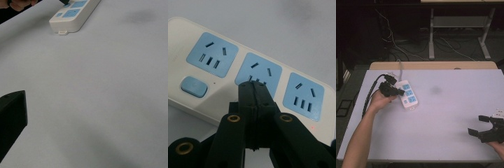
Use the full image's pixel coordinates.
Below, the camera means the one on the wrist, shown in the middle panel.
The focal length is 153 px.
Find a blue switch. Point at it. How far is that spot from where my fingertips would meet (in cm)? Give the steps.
Where the fingertips would meet: pixel (249, 94), depth ≈ 11.4 cm
Blue switch: pixel (194, 86), depth ≈ 11.3 cm
Forward = object depth - fingertip depth = 11.3 - 11.4 = -0.1 cm
Right of the fingertips ≈ -4.1 cm
Down from the fingertips ≈ -0.6 cm
Distance = sqrt(forward^2 + right^2 + down^2) = sqrt((-0.1)^2 + (-4.1)^2 + (-0.6)^2) = 4.1 cm
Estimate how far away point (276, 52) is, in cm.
17.7
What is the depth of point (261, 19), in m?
0.191
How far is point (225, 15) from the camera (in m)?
0.183
